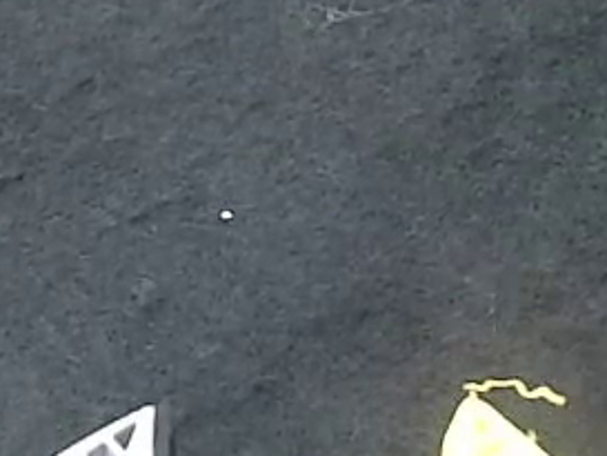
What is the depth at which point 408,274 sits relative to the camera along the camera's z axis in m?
0.190

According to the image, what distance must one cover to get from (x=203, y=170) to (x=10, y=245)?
1.61 inches

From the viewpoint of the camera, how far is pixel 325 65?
8.17 inches

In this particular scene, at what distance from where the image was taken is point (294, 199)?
0.197 metres

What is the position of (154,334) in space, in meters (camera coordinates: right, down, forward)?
(-0.028, 0.020, 0.187)

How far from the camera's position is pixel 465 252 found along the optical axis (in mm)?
192

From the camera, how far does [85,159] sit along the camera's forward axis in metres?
0.201

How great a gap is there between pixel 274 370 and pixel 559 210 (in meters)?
0.061

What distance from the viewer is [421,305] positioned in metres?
0.188

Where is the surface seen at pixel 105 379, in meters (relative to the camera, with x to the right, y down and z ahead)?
(-0.037, 0.028, 0.184)

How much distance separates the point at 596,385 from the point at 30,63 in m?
0.128

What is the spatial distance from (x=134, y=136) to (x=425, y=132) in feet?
0.190

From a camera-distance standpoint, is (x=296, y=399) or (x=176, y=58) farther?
(x=176, y=58)

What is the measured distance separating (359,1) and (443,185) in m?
0.045

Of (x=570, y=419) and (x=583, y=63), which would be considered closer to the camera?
(x=570, y=419)

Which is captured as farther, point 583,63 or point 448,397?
point 583,63

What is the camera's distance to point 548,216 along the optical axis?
194 millimetres

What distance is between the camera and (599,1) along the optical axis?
211 mm

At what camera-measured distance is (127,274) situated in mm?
191

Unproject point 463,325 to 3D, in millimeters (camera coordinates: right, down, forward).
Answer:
(29, 18, 186)
